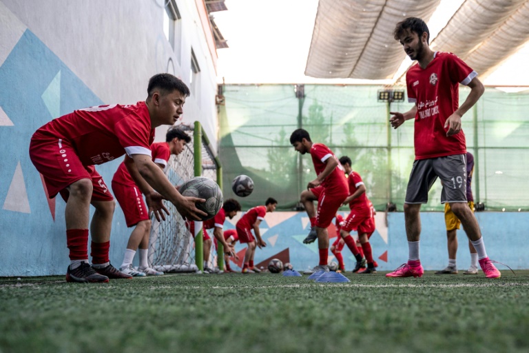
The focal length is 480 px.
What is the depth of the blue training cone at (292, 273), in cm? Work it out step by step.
Edges: (282, 274), (301, 274)
Physical size ≈ 18.2 cm
Apparent size = 301 - 282 = 19 px
Distance from the camera = focal length × physical size / apparent size = 480 × 18.2 / 19 = 459.8 cm
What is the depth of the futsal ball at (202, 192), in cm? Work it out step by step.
Edges: (190, 179), (217, 213)
Physical size ≈ 24.5 cm
Apparent size = √((217 - 190)² + (213 - 179)²) = 43 px
Distance from the camera = focal length × physical size / apparent size = 480 × 24.5 / 43 = 273.5 cm
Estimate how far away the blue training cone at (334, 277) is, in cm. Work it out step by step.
Edges: (315, 280), (350, 280)
Physical size ≈ 19.6 cm
Apparent size = 350 - 315 = 35 px
Distance from the camera = focal length × physical size / apparent size = 480 × 19.6 / 35 = 268.8 cm
